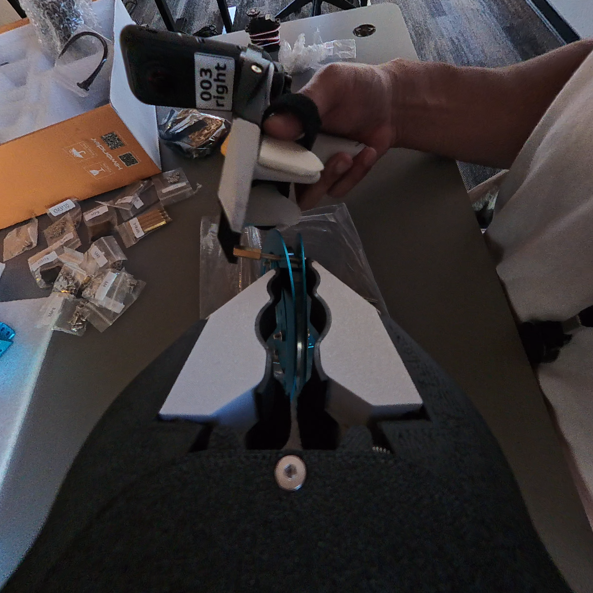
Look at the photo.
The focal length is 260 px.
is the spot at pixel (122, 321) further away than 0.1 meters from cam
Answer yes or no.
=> yes
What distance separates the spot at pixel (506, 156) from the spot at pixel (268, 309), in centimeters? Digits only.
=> 31.5
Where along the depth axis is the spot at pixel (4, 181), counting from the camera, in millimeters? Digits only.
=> 293
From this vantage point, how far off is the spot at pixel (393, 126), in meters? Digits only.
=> 0.234
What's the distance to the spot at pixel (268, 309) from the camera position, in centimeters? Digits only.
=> 10.0
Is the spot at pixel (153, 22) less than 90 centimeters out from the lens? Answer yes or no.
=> no
